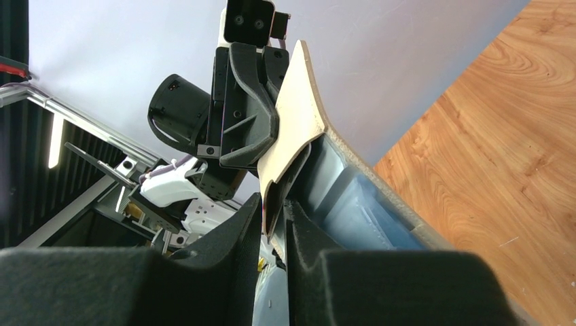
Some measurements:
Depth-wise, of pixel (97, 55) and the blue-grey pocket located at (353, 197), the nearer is the blue-grey pocket located at (353, 197).
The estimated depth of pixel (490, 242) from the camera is 33.7 cm.
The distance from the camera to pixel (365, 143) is 74.2 cm.
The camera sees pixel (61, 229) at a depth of 398.9 cm.
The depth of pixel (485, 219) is 35.8 cm.
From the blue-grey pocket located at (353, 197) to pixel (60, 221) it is 514.2 cm.
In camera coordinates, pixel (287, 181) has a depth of 14.3 cm.
